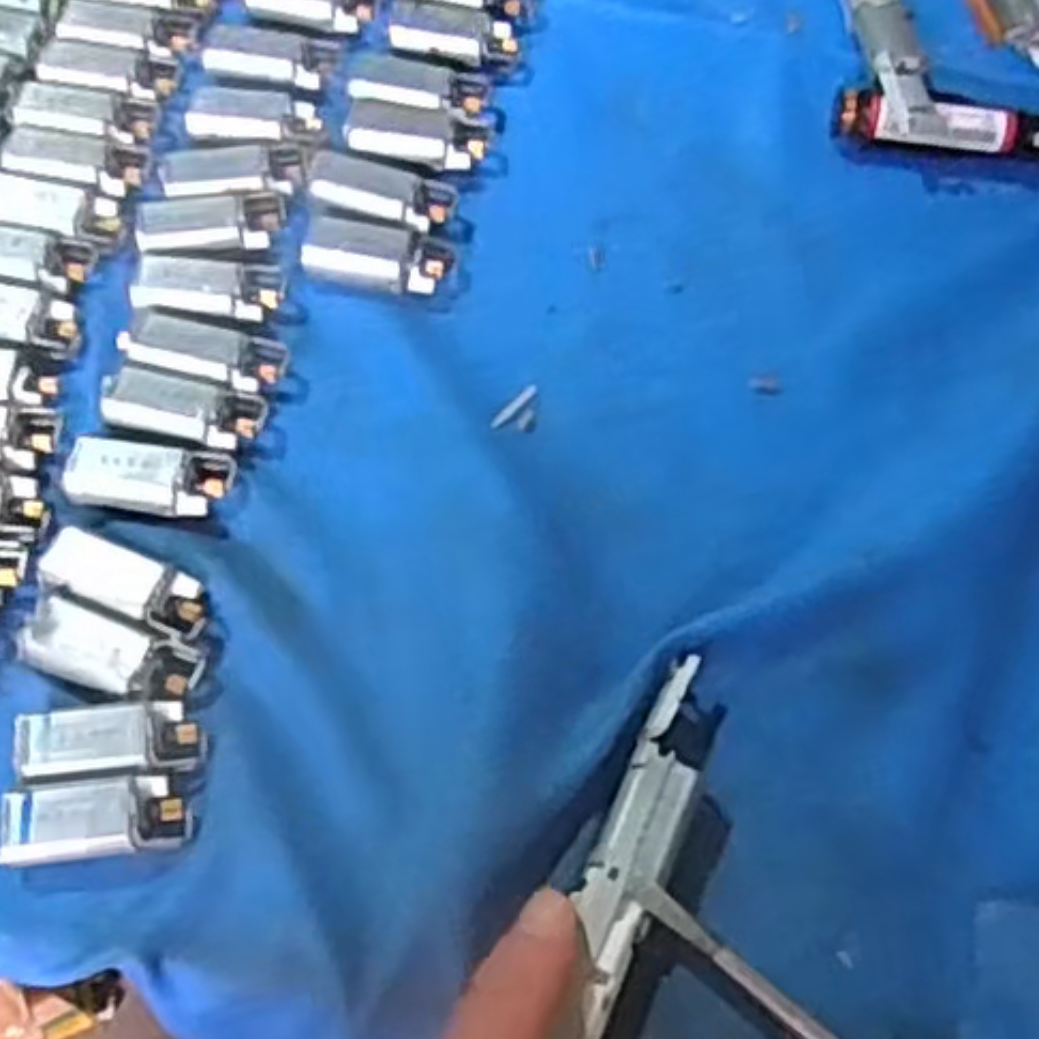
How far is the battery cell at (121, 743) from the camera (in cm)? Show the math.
Opposite edges: (13, 748), (204, 732)
Physical span ≈ 5.0 cm
Span in the image = √((204 − 13)² + (748 − 732)²) = 192 px
Focal length ≈ 1330 px
Depth = focal length × physical span ÷ span in the image = 1330 × 5.0 ÷ 192 = 34.6 cm
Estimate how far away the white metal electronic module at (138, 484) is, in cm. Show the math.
Opposite edges: (62, 467), (228, 494)
Physical span ≈ 4.8 cm
Span in the image = √((228 − 62)² + (494 − 467)²) = 168 px
Depth = focal length × physical span ÷ span in the image = 1330 × 4.8 ÷ 168 = 38.0 cm
